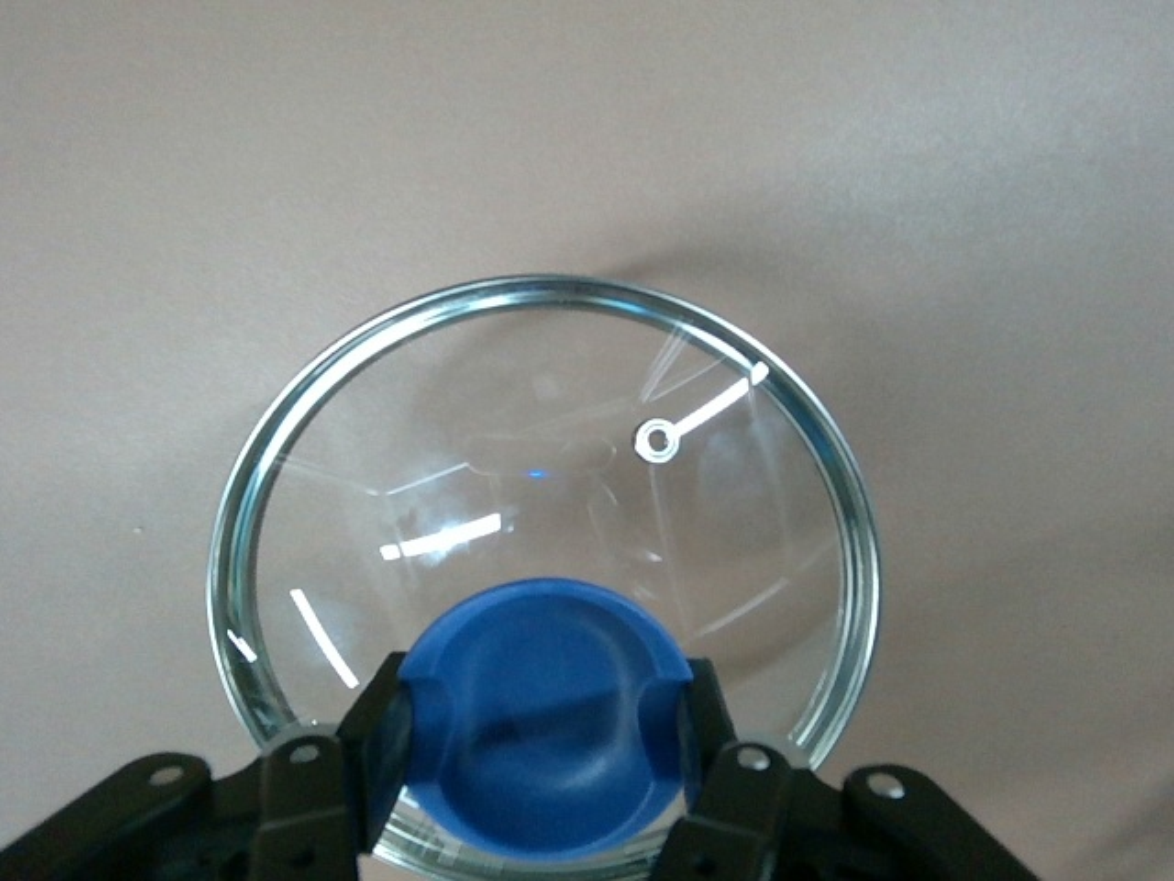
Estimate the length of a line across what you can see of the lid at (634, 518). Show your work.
Actual size: about 16.3 cm
Opposite edges: (223, 502), (872, 528)
Size in pixels = sqrt((872 - 223)^2 + (528 - 502)^2) = 650 px
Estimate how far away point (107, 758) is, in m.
0.297
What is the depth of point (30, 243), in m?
0.261
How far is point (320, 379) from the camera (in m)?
0.170
